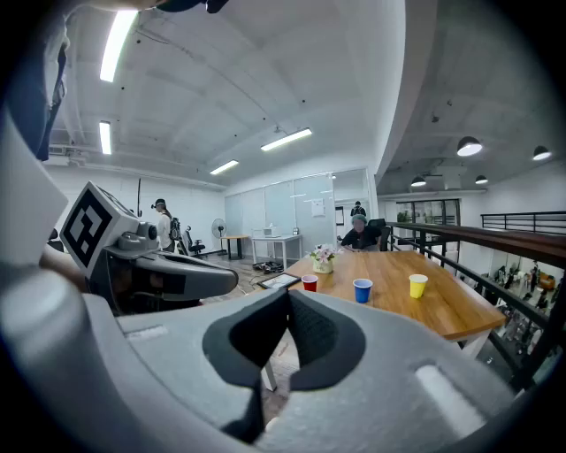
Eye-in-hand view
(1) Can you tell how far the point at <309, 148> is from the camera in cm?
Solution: Around 366 centimetres.
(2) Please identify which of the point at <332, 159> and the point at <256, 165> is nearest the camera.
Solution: The point at <332, 159>.
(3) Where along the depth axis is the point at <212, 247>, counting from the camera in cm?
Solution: Around 489 centimetres.
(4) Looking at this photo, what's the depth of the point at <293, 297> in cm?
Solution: Around 9 centimetres.
